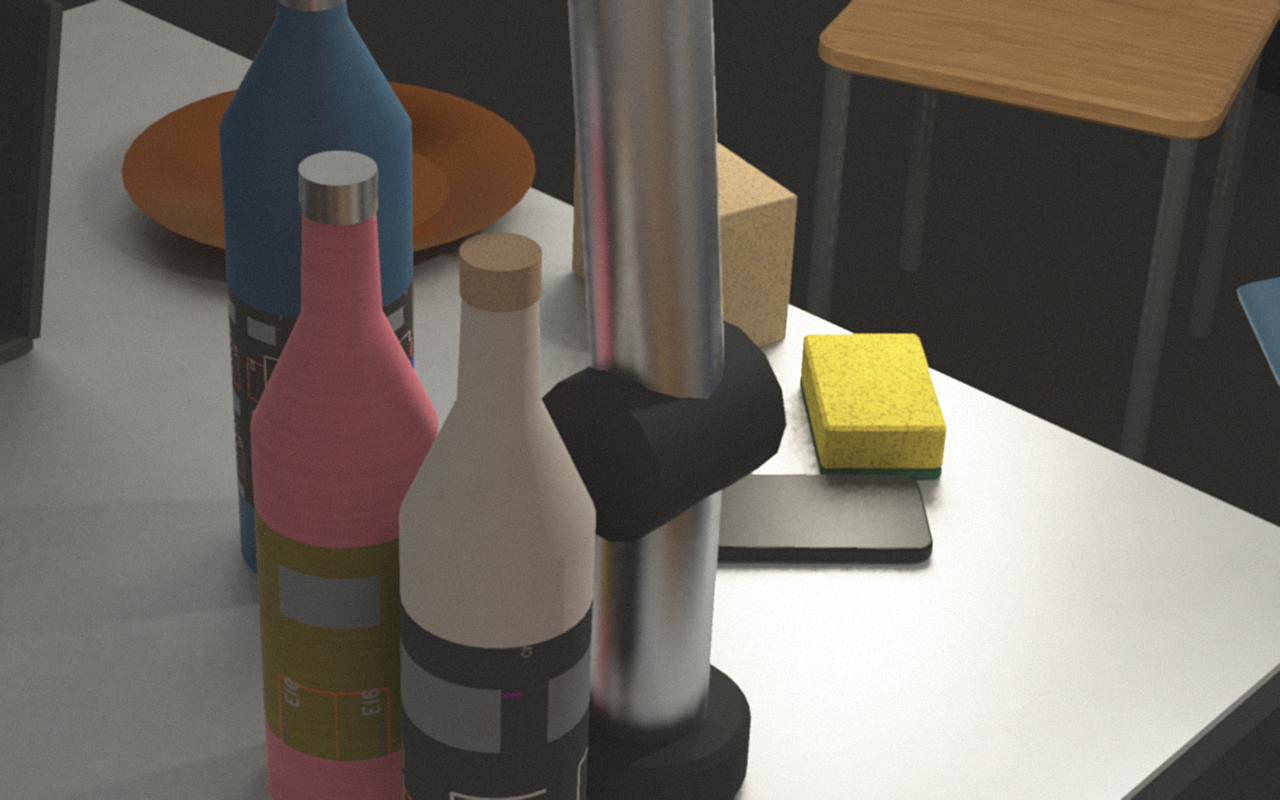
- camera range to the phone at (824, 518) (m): 1.30
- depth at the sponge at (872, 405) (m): 1.35
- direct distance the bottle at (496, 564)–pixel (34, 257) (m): 0.56
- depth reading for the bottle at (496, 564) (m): 0.94
